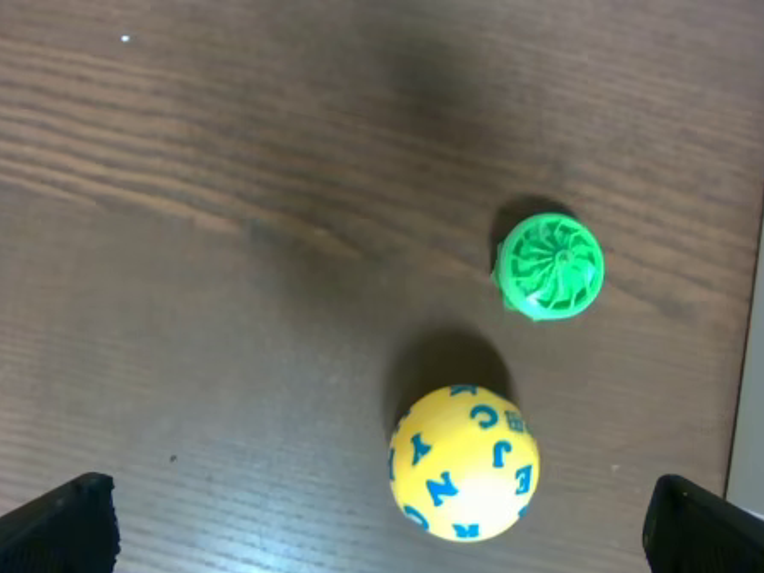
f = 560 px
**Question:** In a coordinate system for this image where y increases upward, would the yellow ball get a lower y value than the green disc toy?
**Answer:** Yes

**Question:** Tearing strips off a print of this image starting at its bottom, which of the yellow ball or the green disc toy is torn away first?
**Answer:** The yellow ball

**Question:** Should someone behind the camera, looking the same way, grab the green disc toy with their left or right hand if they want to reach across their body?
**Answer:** Left

